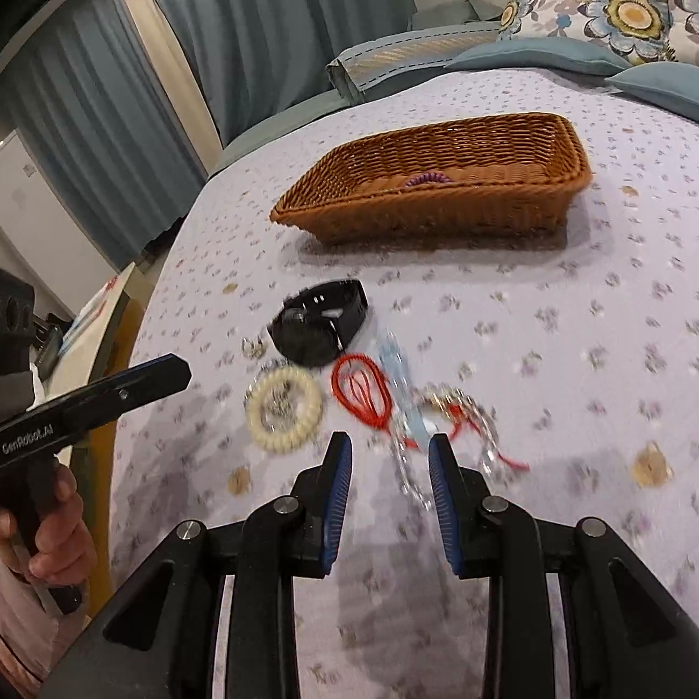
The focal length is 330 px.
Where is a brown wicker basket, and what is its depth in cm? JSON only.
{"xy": [446, 210], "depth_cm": 23.2}
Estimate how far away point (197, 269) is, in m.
0.401
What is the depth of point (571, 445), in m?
0.138
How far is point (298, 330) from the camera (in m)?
0.205
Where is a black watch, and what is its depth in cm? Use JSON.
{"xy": [319, 325], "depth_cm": 20.3}
